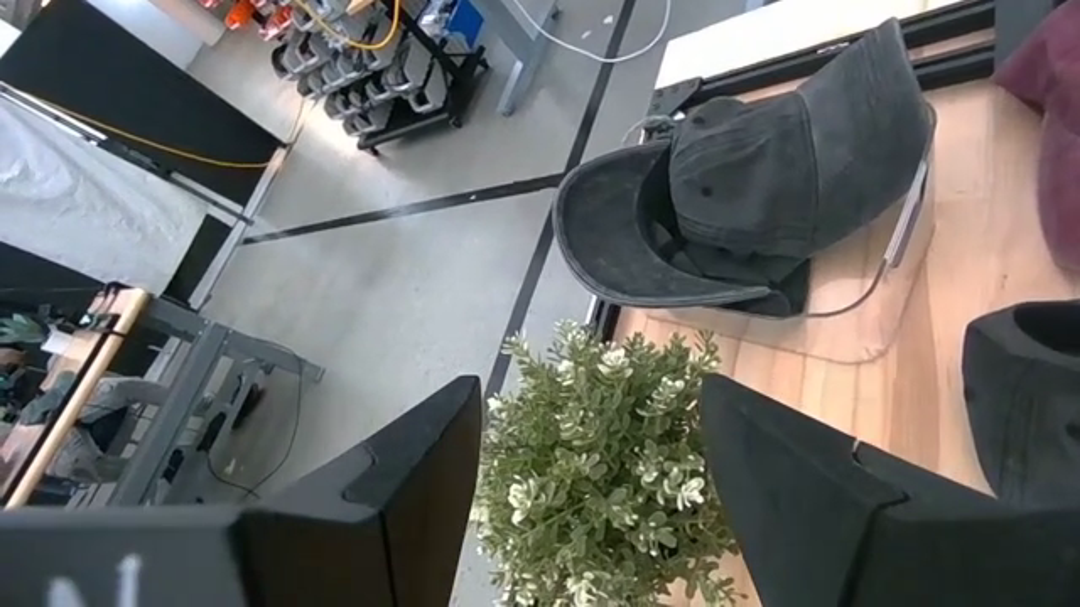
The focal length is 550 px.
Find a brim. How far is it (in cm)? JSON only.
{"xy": [613, 260], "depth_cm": 45.5}
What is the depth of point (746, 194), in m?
0.44
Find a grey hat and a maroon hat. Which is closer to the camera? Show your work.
Grey hat: at (699, 213), depth ≈ 45.7 cm
Maroon hat: at (1036, 75), depth ≈ 38.3 cm
Depths: 38.3 < 45.7
Answer: maroon hat
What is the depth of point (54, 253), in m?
3.40
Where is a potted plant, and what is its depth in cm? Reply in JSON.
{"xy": [598, 513], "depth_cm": 27.3}
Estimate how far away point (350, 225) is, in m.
3.34
